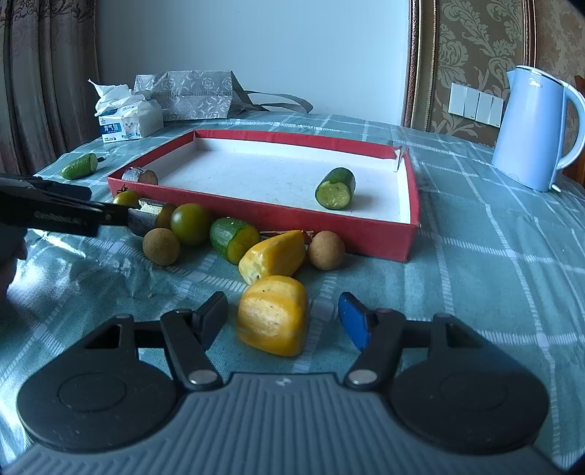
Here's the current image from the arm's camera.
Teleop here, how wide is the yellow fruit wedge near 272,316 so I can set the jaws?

about 3.8 centimetres

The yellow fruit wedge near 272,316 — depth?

about 13.4 centimetres

